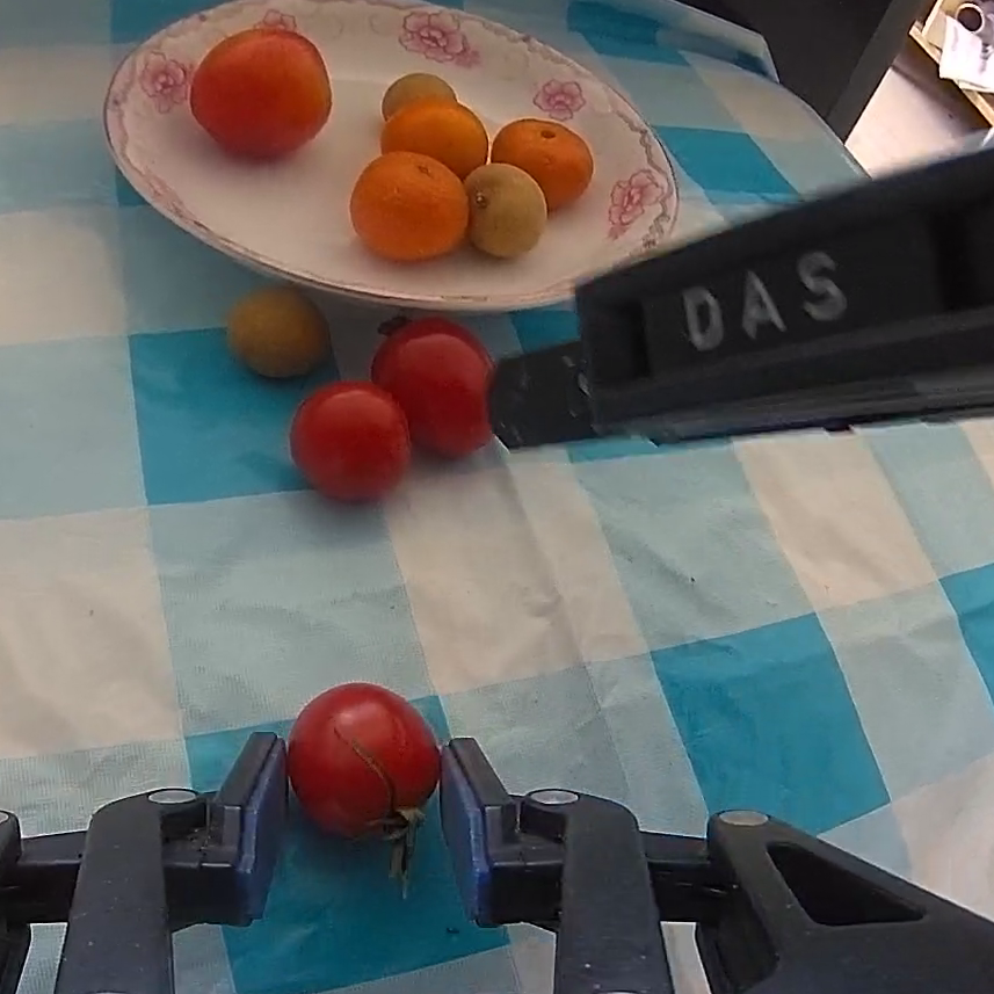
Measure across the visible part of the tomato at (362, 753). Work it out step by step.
True span ≈ 2.7 cm
Opposite edges: (356, 682), (370, 834)
Span in pixels = sqrt((370 - 356)^2 + (834 - 682)^2) = 153 px
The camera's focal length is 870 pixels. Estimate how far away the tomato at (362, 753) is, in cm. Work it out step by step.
Depth = focal length * true span / span in pixels = 870 * 2.7 / 153 = 15.4 cm
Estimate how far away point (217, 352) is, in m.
0.226
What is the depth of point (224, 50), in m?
0.233
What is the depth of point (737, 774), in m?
0.189
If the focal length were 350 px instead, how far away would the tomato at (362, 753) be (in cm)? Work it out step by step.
Depth = focal length * true span / span in pixels = 350 * 2.7 / 153 = 6.2 cm
